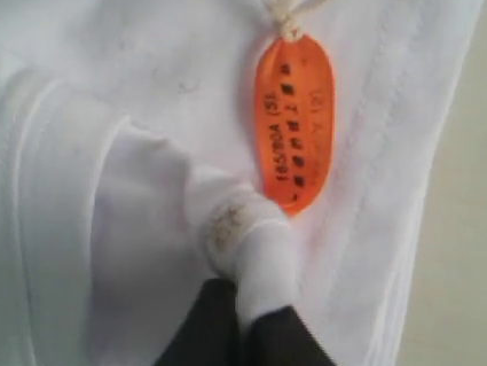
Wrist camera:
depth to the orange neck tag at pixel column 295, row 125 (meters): 0.135
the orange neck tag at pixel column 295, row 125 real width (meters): 0.019
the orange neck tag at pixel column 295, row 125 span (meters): 0.045
